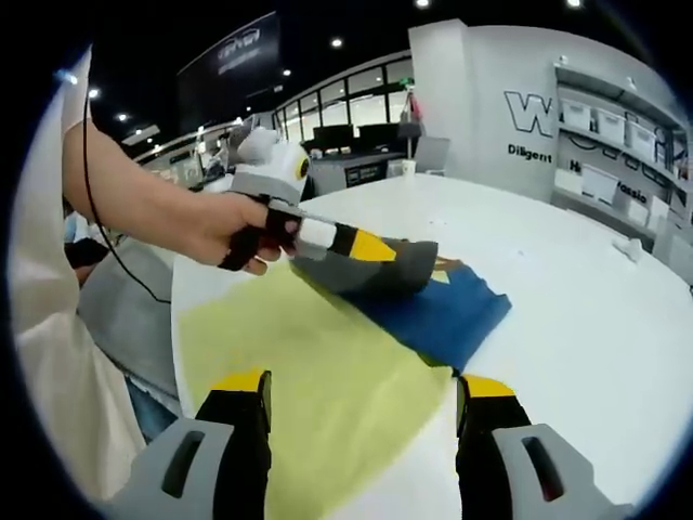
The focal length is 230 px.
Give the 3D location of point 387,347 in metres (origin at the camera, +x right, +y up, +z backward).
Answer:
(0.032, -0.085, -0.248)

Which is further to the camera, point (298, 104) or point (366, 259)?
point (298, 104)

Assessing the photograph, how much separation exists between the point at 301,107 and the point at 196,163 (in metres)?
3.084

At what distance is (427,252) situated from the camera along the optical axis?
24.9 cm

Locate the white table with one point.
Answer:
(585, 326)

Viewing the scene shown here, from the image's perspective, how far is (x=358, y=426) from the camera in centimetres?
17.2

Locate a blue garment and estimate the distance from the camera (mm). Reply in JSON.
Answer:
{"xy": [449, 308], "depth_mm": 284}

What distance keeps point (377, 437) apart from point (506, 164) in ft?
9.047

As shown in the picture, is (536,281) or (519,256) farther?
(519,256)

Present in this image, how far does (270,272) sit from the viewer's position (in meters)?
0.405

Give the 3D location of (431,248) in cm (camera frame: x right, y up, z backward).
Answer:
(8.2, 2.6, -25.1)

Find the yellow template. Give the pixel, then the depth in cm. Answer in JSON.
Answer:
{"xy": [314, 368], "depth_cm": 23.1}

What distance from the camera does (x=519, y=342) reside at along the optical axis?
221 millimetres

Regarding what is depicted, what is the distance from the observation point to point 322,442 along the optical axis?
16.0 centimetres

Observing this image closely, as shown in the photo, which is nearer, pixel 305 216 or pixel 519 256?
pixel 305 216

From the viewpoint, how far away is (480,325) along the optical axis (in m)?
0.243

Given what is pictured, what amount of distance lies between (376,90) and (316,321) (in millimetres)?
4383

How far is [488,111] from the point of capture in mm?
1768

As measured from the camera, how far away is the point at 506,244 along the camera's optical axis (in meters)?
0.423

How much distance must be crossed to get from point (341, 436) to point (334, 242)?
7.04 inches
